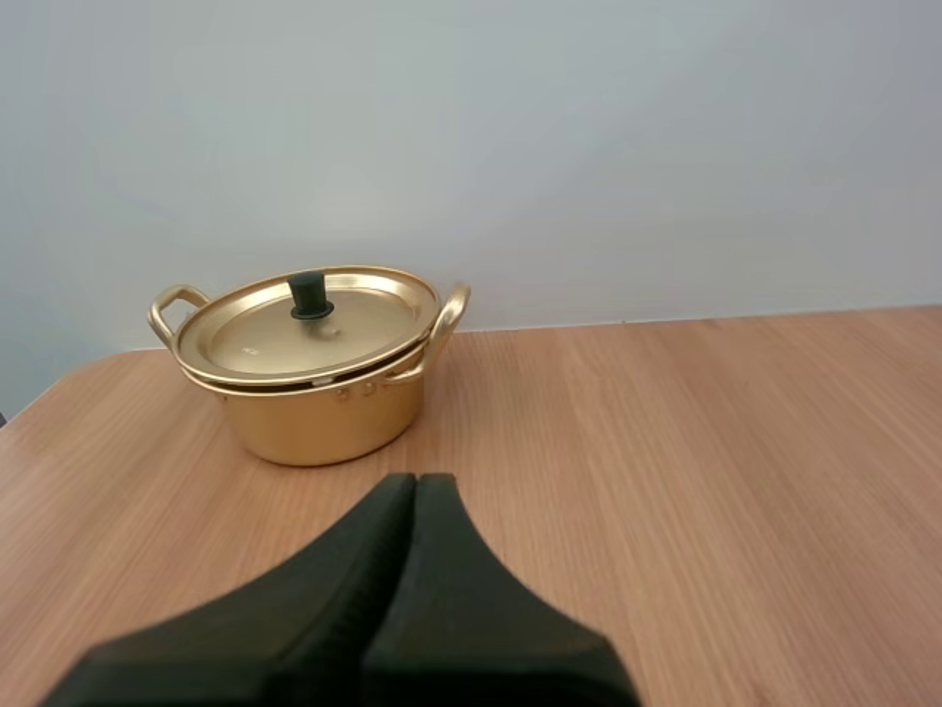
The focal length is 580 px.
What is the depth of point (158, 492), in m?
0.344
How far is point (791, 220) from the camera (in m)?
0.459
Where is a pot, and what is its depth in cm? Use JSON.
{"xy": [312, 399], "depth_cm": 31.8}
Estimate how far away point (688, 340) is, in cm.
46.9
